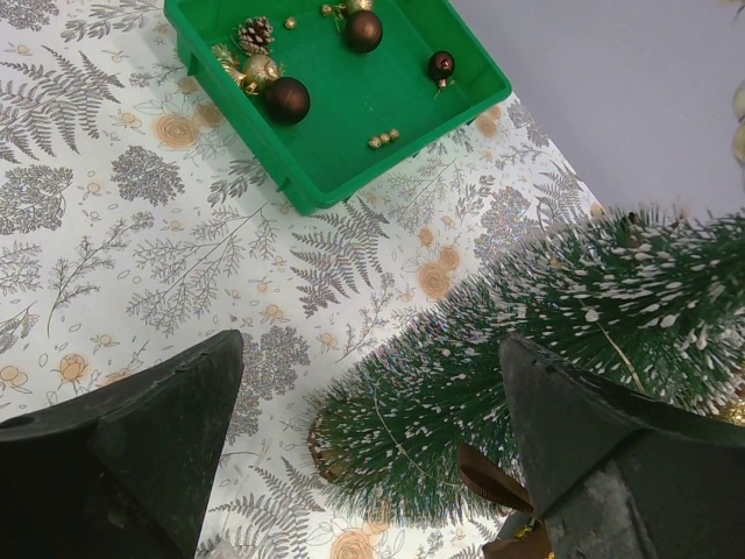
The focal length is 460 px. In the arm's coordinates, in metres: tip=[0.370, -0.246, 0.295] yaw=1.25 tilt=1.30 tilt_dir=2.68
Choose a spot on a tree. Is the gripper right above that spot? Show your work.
Tree: pixel (634, 296)
Where the gripper would land: (222, 421)
Gap right in the image ~ 0.076 m
Gap up in the image ~ 0.015 m
Image right, in the arm's axes = (cos(yaw), sin(yaw)) = (cos(1.25), sin(1.25)) = (0.315, 0.949)
Image up, in the arm's axes = (-sin(yaw), cos(yaw)) = (-0.949, 0.315)
Move = gap right * image right + gap up * image up = 0.076 * (0.315, 0.949) + 0.015 * (-0.949, 0.315) = (0.010, 0.077) m
Goal = tip + move = (0.370, -0.246) + (0.010, 0.077) = (0.380, -0.169) m
Length of the move = sqrt(0.010**2 + 0.077**2) = 0.078 m
Lined up (within 0.02 m)? 0.078 >= 0.02, so no
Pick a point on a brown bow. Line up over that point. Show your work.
Brown bow: pixel (482, 476)
Where the gripper would land: (222, 421)
Gap right in the image ~ 0.053 m
Gap up in the image ~ -0.040 m
Image right, in the arm's axes = (cos(yaw), sin(yaw)) = (cos(1.25), sin(1.25)) = (0.315, 0.949)
Image up, in the arm's axes = (-sin(yaw), cos(yaw)) = (-0.949, 0.315)
Move = gap right * image right + gap up * image up = 0.053 * (0.315, 0.949) + (-0.040) * (-0.949, 0.315) = (0.055, 0.038) m
Goal = tip + move = (0.370, -0.246) + (0.055, 0.038) = (0.425, -0.208) m
Length of the move = sqrt(0.055**2 + 0.038**2) = 0.067 m
Lined up before the move (within 0.02 m)? 0.067 >= 0.02, so no
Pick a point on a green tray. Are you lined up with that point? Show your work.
Green tray: pixel (319, 160)
Where the gripper would land: (222, 421)
Gap right in the image ~ 0.064 m
Gap up in the image ~ 0.284 m
Image right, in the arm's axes = (cos(yaw), sin(yaw)) = (cos(1.25), sin(1.25)) = (0.315, 0.949)
Image up, in the arm's axes = (-sin(yaw), cos(yaw)) = (-0.949, 0.315)
Move = gap right * image right + gap up * image up = 0.064 * (0.315, 0.949) + 0.284 * (-0.949, 0.315) = (-0.249, 0.150) m
Goal = tip + move = (0.370, -0.246) + (-0.249, 0.150) = (0.121, -0.096) m
Length of the move = sqrt((-0.249)**2 + 0.150**2) = 0.291 m
Lined up (within 0.02 m)? 0.291 >= 0.02, so no
